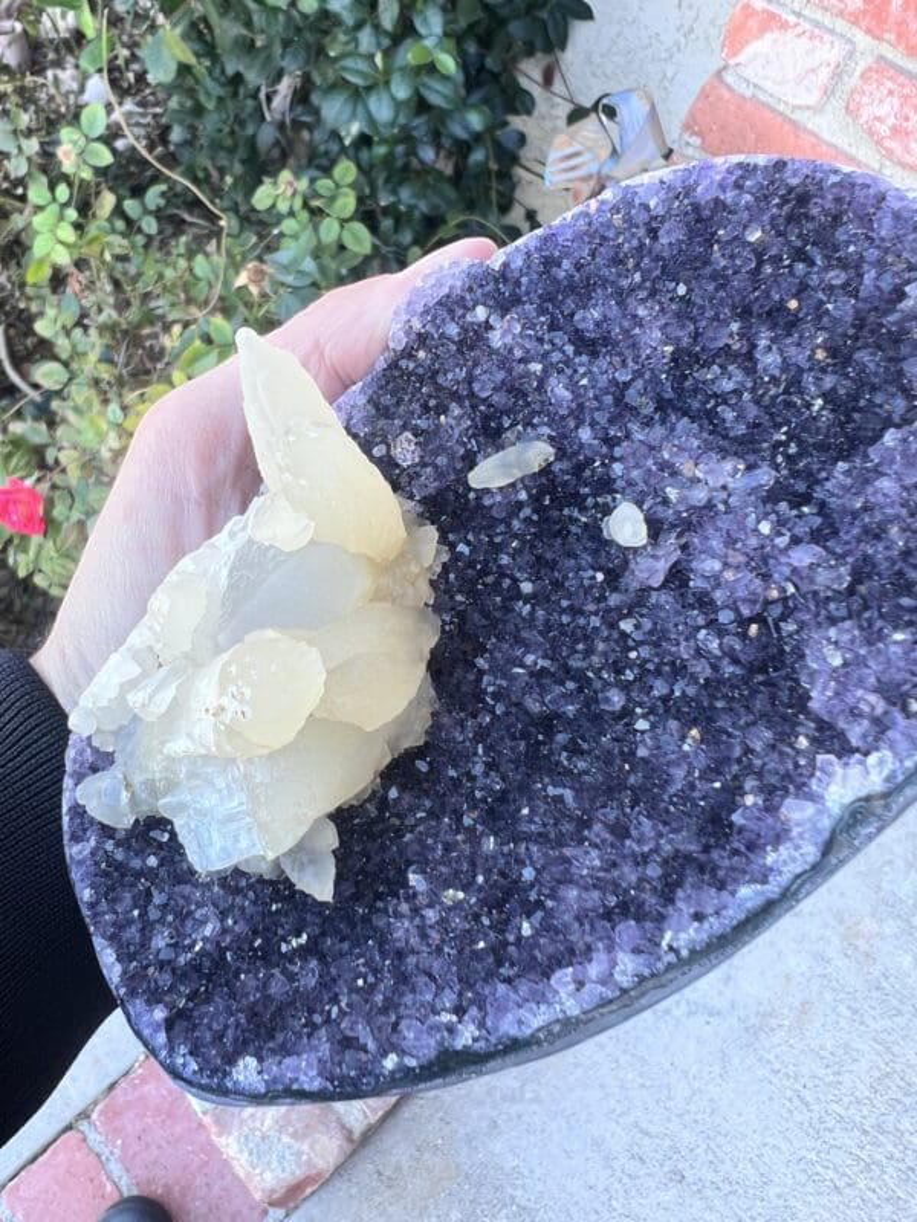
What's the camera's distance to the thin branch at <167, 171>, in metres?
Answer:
1.150 metres or so.
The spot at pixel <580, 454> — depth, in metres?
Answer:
Roughly 0.747 metres from the viewpoint.
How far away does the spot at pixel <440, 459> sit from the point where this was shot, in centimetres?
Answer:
77.4 centimetres, roughly.
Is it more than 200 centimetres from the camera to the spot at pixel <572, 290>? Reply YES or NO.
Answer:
NO
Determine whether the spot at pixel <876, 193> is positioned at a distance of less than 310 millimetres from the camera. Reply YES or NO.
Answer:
NO
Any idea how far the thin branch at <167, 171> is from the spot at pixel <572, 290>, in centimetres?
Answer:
It comes to 48.2 centimetres.
